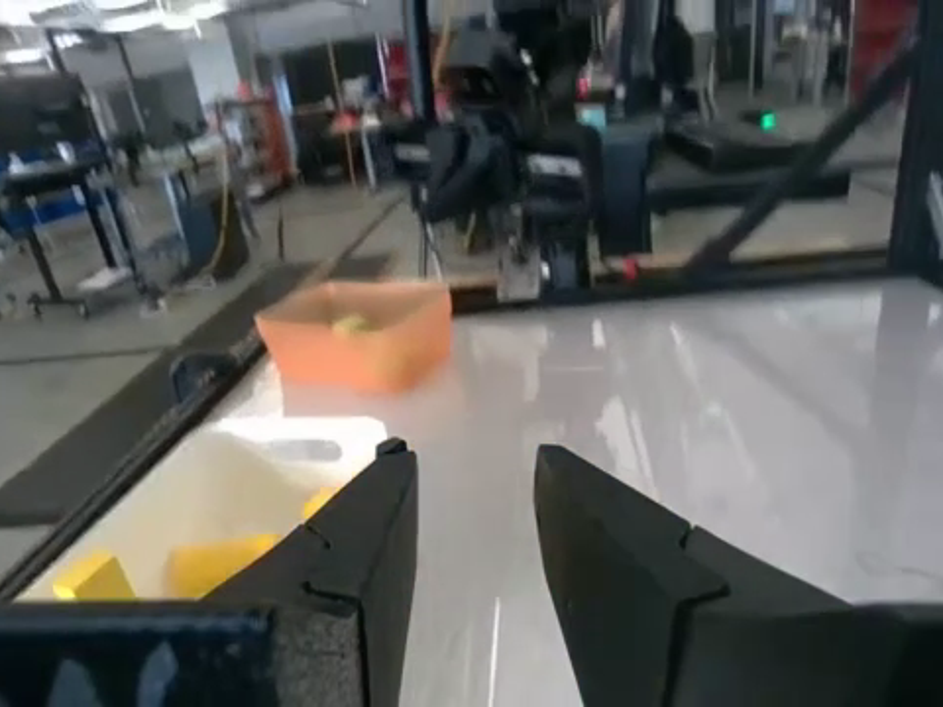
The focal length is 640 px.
Could you tell me how far to the left or right the yellow block located at 93,578 is from the fingers?
Answer: 0.168 meters left
0.06 meters forward along the gripper axis — would that still leave it short of the yellow block located at 93,578? (Y/N)
Answer: Y
